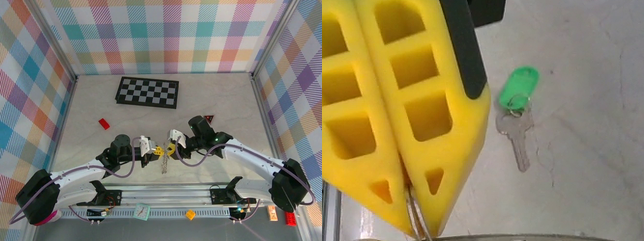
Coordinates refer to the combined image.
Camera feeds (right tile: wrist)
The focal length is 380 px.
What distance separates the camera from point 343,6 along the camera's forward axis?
0.09 m

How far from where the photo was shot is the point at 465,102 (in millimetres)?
91

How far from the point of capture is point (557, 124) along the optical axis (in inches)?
11.59

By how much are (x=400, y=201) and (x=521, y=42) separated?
276mm

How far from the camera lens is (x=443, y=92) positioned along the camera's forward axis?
0.295 ft

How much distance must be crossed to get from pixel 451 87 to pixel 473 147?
1.6cm

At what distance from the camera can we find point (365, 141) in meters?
0.09

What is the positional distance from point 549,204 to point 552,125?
0.06 meters

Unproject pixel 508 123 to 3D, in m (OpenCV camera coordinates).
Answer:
(0.019, 0.003, 0.297)

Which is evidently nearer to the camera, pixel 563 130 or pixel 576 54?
pixel 563 130

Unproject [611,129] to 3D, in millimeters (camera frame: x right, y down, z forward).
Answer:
(92, 7, 289)

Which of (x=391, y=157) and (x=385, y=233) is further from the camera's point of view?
(x=385, y=233)

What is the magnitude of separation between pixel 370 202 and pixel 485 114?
35 millimetres

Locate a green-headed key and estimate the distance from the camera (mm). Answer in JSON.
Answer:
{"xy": [516, 94], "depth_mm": 306}

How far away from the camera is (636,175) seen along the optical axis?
0.27 metres

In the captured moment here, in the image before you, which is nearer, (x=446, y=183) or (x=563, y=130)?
(x=446, y=183)

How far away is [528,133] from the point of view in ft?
0.96

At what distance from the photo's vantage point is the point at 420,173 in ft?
0.29
